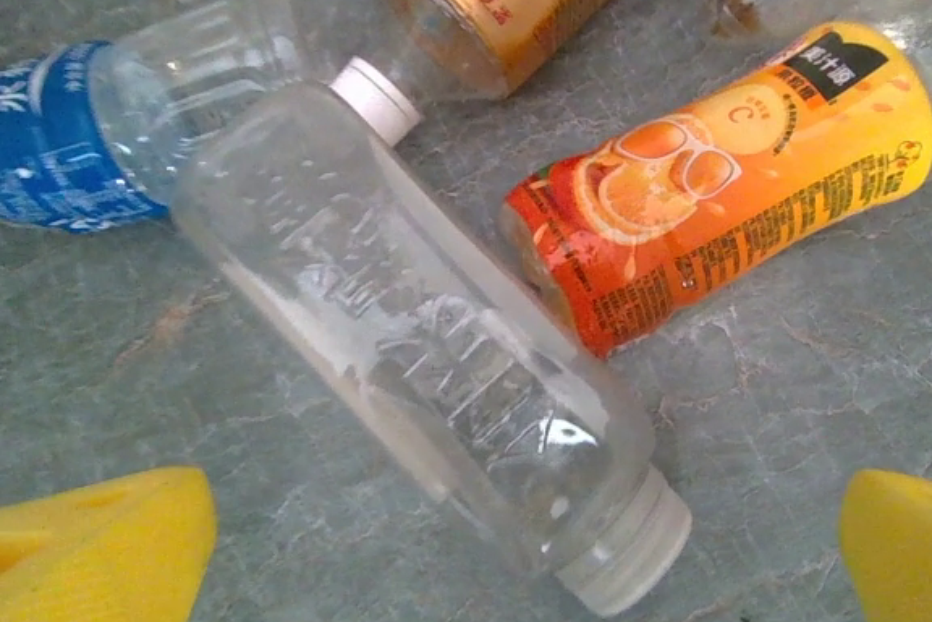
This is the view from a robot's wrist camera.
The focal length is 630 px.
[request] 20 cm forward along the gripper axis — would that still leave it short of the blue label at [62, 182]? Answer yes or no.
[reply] No
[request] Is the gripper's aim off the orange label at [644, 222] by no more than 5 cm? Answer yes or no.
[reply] Yes
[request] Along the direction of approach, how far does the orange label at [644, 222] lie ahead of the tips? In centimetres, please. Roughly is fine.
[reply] Roughly 10 cm.
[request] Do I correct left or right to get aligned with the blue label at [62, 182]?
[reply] From what I can see, left.
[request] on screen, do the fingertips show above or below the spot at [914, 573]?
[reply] The fingertips appear above the spot at [914, 573] in the photo.
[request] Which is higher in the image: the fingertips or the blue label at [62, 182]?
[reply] In the image, the blue label at [62, 182] appears higher than the fingertips.
